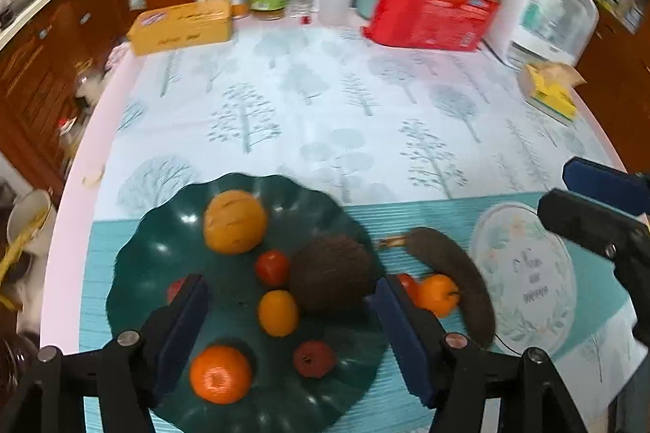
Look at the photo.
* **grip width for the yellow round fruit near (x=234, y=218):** 5.3 cm
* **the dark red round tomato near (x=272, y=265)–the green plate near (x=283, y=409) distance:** 11.8 cm
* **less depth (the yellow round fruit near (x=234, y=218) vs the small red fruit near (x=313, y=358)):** the small red fruit
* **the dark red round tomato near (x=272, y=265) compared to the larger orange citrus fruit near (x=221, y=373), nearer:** the larger orange citrus fruit
